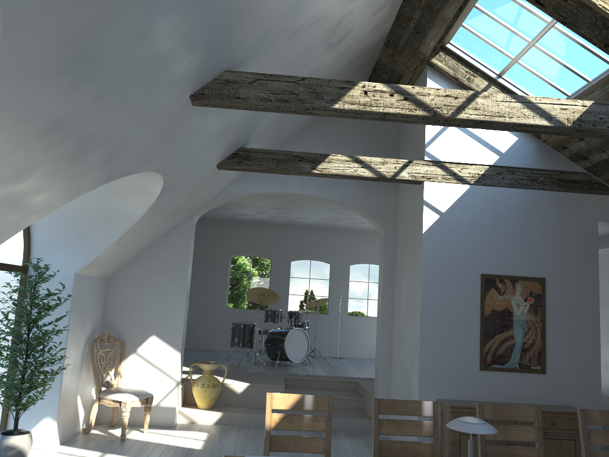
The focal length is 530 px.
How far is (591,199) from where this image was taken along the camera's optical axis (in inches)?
239

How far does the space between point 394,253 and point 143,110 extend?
437 cm

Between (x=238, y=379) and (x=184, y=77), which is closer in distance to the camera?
(x=184, y=77)

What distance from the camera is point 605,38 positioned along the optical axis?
4.33 m

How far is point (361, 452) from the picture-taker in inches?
237

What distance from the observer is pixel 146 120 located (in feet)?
12.4

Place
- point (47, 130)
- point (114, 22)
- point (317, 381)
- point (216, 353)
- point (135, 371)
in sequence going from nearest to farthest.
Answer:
1. point (114, 22)
2. point (47, 130)
3. point (135, 371)
4. point (317, 381)
5. point (216, 353)

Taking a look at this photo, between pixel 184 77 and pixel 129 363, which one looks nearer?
pixel 184 77

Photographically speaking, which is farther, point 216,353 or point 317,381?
point 216,353

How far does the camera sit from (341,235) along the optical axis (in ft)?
40.6

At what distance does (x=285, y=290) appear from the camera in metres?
12.1

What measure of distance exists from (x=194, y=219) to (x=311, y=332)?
5.78 meters

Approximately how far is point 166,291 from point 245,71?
361cm

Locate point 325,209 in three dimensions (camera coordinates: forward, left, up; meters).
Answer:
(10.08, -0.40, 0.36)

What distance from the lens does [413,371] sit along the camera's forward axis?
5878mm

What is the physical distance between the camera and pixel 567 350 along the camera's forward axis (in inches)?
229

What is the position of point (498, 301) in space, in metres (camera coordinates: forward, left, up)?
(5.84, -2.15, -0.81)

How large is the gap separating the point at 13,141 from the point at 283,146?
459cm

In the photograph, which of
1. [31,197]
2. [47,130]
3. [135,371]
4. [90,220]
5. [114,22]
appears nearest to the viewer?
[114,22]

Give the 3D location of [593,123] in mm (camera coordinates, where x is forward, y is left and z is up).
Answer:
(4094, -2241, 815)

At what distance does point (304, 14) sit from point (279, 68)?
69cm

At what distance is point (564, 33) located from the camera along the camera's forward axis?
4930 millimetres

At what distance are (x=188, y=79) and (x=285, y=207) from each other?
646 cm
